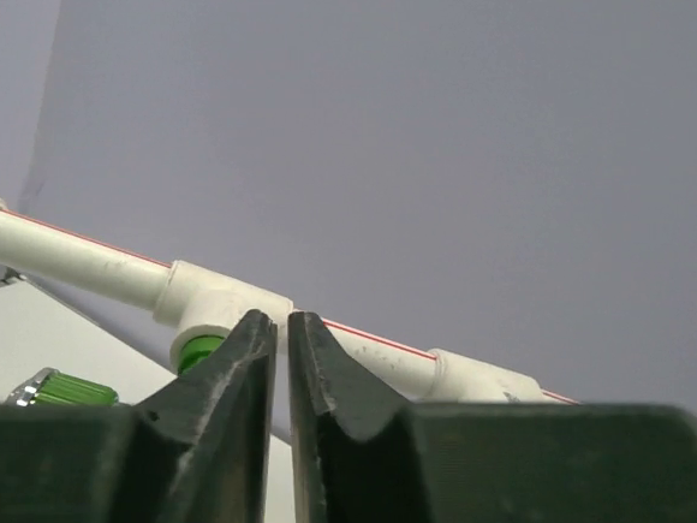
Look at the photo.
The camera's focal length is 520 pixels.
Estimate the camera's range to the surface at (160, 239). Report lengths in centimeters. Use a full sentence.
The surface at (160, 239) has a depth from the camera of 77.4 cm.
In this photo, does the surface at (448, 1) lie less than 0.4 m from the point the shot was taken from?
nope
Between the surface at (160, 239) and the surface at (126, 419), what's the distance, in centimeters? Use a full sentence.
The straight-line distance between the surface at (160, 239) and the surface at (126, 419) is 79.1 cm.
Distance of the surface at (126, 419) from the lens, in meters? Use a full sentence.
Seen from the camera, the surface at (126, 419) lies at a depth of 0.034 m.
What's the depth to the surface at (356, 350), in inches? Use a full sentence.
In camera coordinates, the surface at (356, 350) has a depth of 10.5 in.
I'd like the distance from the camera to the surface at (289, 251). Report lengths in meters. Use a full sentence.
Along the camera's viewing axis, the surface at (289, 251) is 0.721 m out.
